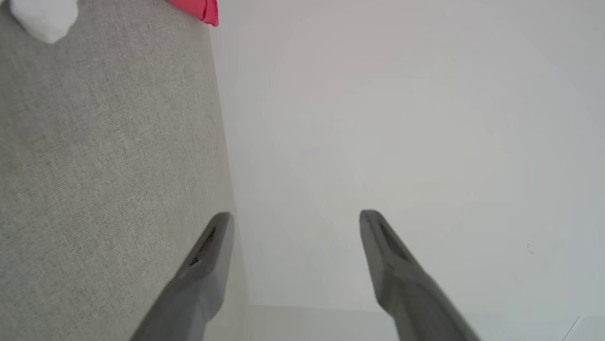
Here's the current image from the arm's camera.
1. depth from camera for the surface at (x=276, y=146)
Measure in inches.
24.5 in
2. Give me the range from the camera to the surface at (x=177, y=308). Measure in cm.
6.6 cm
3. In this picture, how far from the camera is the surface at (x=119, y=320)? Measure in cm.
18.9 cm
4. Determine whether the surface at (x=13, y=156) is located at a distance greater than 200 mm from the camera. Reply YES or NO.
NO
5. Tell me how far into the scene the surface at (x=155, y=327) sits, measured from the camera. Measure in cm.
6.2 cm
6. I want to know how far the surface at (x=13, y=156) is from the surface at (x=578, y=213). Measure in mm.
786 mm
